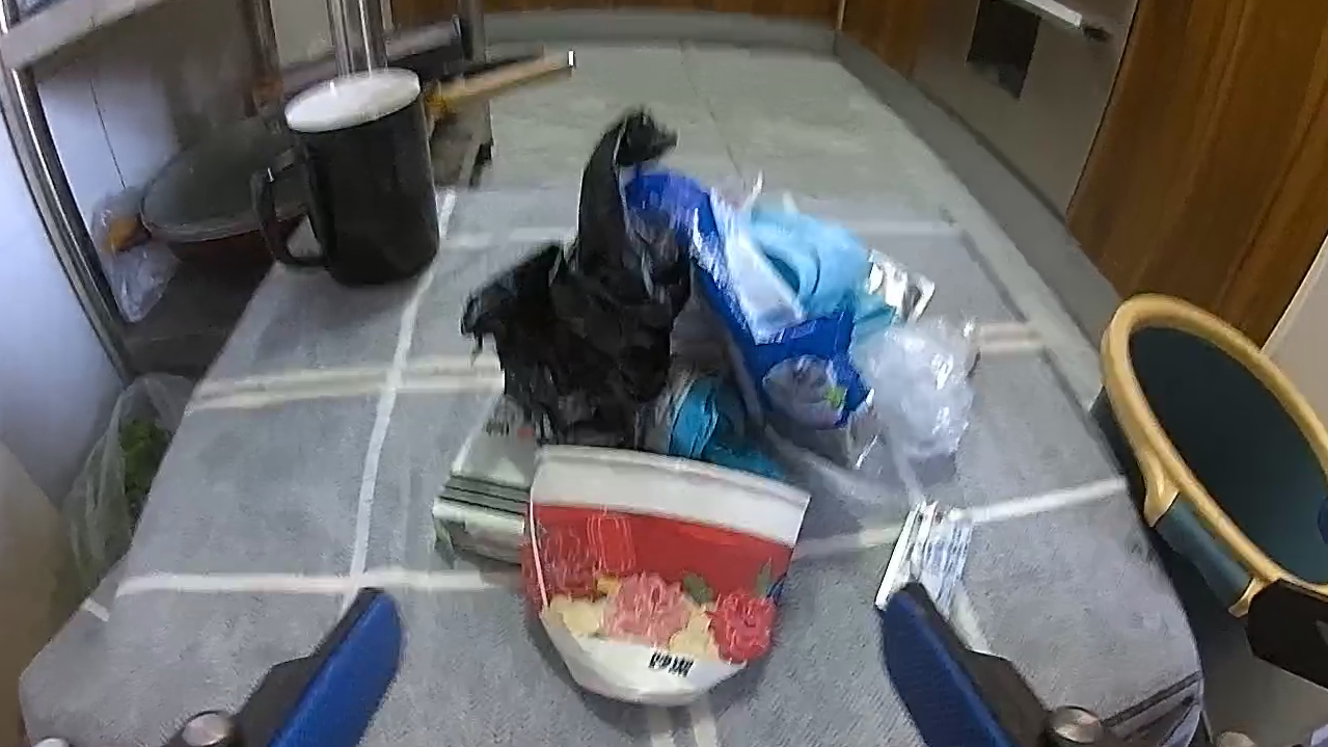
depth reading for the black plastic bag ... 22 cm
the crushed red floral paper cup vs the black mug farther ... the black mug
width (the crushed red floral paper cup) ... 9 cm
